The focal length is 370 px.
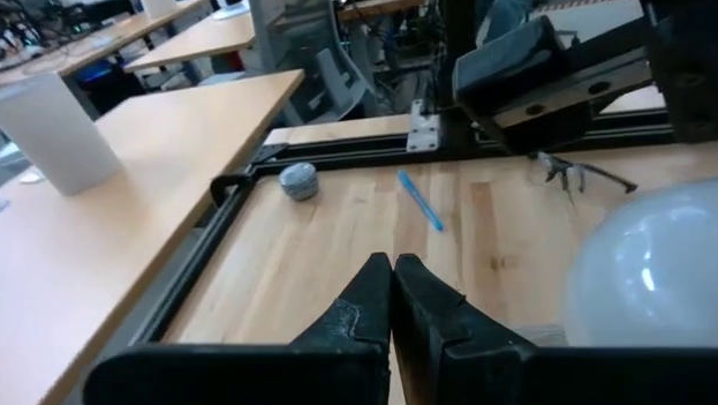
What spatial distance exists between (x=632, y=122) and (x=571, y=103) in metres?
0.555

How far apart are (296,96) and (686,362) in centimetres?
152.7

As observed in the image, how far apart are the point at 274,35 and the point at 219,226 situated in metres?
1.012

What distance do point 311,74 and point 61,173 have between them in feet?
3.091

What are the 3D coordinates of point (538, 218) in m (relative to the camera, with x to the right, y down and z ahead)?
(0.230, 0.021, 0.475)

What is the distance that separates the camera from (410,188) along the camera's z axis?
0.574 meters

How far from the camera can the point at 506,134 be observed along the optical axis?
0.497ft

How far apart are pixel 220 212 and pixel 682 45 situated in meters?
0.610

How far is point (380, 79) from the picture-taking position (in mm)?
2771

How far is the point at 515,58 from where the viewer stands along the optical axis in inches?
4.68

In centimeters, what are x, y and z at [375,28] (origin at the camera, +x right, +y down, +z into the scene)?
(9.0, -96.9, 208.1)

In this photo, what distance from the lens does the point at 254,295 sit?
0.478 m

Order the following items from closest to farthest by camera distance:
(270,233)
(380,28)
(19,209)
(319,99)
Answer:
(270,233) < (19,209) < (319,99) < (380,28)

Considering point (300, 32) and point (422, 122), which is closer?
point (422, 122)

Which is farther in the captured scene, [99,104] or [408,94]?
[99,104]

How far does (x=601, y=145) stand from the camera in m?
0.549

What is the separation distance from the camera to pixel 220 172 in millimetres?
802

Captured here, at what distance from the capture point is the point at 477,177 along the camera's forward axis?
0.566 m

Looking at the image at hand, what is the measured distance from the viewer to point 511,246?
450 millimetres

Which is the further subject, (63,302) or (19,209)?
(19,209)

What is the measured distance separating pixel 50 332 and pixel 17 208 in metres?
0.550

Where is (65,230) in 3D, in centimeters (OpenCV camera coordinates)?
(-60.5, 5.7, 76.0)

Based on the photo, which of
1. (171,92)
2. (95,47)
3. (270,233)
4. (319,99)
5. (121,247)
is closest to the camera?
(270,233)
